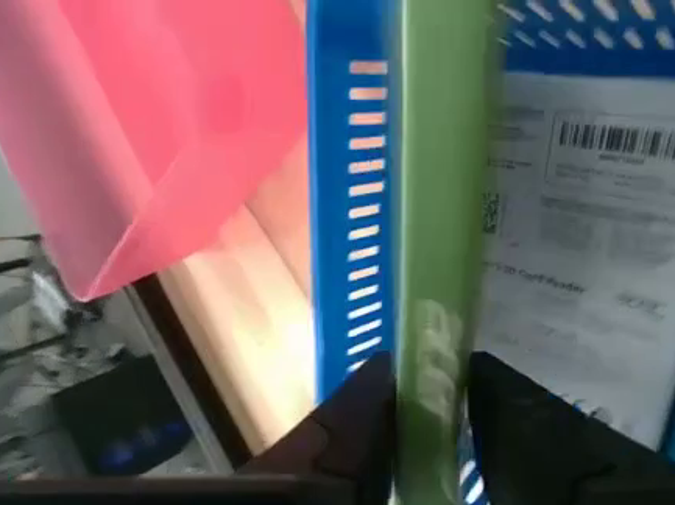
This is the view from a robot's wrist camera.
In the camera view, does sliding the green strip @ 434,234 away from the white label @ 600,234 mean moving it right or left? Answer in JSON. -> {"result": "left"}
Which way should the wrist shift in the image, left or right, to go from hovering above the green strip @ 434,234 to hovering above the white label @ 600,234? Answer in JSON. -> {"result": "right"}
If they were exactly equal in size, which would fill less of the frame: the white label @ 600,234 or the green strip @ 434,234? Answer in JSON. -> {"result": "the white label"}
